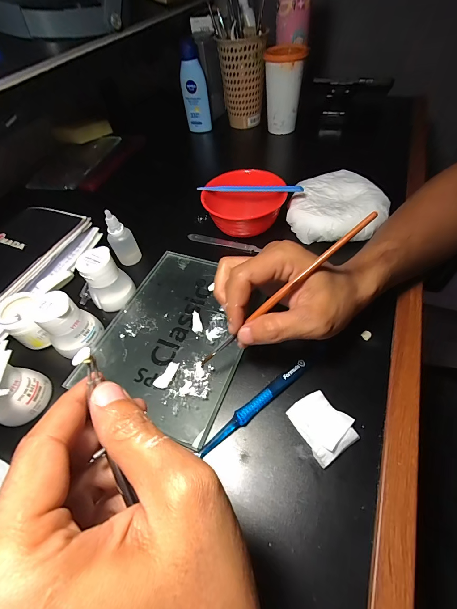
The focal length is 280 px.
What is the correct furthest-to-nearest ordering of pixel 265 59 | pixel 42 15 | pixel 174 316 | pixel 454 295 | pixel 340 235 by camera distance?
pixel 454 295
pixel 265 59
pixel 42 15
pixel 340 235
pixel 174 316

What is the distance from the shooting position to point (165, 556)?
0.085 meters

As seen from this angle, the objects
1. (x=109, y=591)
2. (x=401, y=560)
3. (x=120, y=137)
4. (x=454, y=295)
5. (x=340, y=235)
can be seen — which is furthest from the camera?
(x=454, y=295)

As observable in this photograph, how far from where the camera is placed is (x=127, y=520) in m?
0.095

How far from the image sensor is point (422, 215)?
0.265 metres

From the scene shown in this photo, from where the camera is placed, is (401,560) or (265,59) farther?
(265,59)

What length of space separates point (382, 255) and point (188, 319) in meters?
0.201

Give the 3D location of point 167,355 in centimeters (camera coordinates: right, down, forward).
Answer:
(-6.2, 5.2, 28.0)

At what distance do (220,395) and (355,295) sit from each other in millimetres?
149

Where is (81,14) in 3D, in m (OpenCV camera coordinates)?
(-0.216, -0.424, 0.405)

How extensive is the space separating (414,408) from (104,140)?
2.371 feet

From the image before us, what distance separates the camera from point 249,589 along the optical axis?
3.66 inches

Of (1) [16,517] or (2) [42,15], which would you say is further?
(2) [42,15]

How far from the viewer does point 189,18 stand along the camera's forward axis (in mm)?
539

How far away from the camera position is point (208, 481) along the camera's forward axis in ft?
0.329

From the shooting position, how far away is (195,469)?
0.334ft

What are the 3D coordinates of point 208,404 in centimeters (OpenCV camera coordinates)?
(-1.8, 9.1, 25.1)

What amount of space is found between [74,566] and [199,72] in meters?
0.696

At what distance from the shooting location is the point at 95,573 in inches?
3.06

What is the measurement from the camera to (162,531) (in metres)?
0.090

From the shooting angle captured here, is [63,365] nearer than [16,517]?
No

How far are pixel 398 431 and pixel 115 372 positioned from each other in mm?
258

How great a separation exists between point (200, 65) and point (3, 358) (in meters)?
0.602
